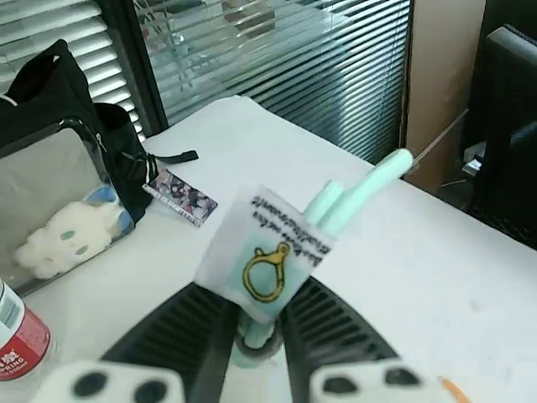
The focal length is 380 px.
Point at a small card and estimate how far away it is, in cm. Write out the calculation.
Position in the image: (180, 197)
Endpoints: (155, 178), (209, 216)
Size in pixels = sqrt((209 - 155)^2 + (216 - 178)^2) = 66 px
Real size ≈ 9.6 cm
Distance from the camera = focal length * real size / size in pixels = 380 * 9.6 / 66 = 55.3 cm
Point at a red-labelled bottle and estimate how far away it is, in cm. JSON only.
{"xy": [18, 336], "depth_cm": 35.7}
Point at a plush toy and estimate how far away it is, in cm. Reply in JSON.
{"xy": [74, 234], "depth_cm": 45.9}
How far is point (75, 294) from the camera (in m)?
0.466
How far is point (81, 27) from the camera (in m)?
0.572
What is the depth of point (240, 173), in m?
0.609
